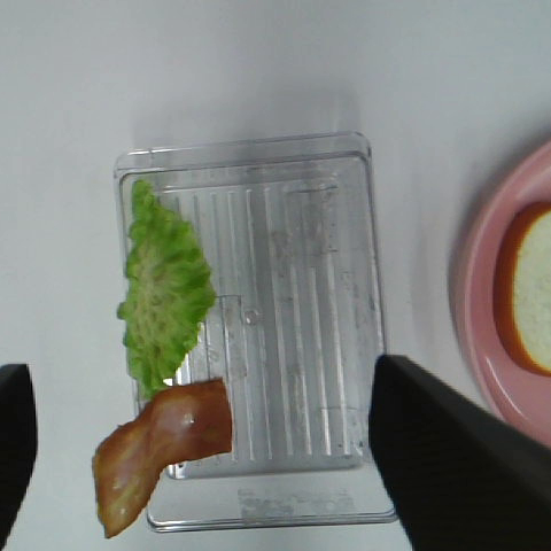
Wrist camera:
### wrist view, how much up or down to line the jaws with the pink plate seen at [530, 401] (metres)? Round it. Return JSON. Positive means down.
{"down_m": 0.12}

### How much farther forward along the gripper's pointing direction is the bread slice seen at [530, 278] than the fingertips (metres)? Round it. Return JSON.
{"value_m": 0.18}

### Give the depth of the pink plate seen at [530, 401] relative to the camera. Use metres. Round it. Return JSON.
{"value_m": 0.33}

### need to line the fingers up with the bread slice seen at [530, 278], which way, left or right? Return JSON.
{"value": "right"}

### Should the TCP slide left or right to align with the pink plate seen at [530, 401]? Return JSON.
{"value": "right"}

